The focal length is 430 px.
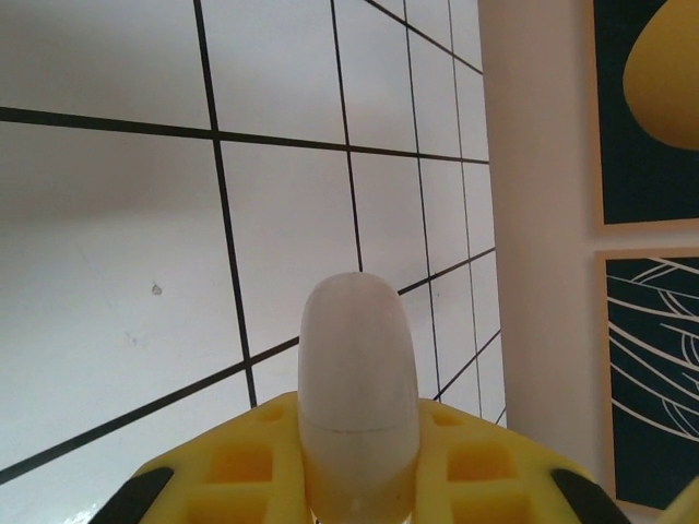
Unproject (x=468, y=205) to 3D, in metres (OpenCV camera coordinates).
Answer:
(0.122, -0.059, 0.437)

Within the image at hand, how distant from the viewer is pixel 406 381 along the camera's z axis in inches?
2.75

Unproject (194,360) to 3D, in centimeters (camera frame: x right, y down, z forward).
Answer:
(-6.0, 3.8, 17.1)

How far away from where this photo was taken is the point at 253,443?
2.74 inches

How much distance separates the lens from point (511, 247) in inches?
22.19

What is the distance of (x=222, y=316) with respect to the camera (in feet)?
0.60

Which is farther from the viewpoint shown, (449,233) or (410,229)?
(449,233)

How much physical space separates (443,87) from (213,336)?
0.32 metres

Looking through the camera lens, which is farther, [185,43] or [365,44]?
[365,44]

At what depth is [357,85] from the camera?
273 mm

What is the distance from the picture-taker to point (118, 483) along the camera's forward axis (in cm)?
14.5

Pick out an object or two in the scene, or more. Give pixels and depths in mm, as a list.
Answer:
- patterned wall panel (650, 361): 503 mm
- charging case (359, 361): 68 mm

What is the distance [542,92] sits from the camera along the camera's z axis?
518 millimetres

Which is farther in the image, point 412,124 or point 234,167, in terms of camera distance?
point 412,124

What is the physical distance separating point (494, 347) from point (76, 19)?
1.573 ft

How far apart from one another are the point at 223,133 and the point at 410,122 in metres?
0.19

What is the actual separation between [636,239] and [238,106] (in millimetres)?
487

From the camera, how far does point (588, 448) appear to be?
1.817 ft
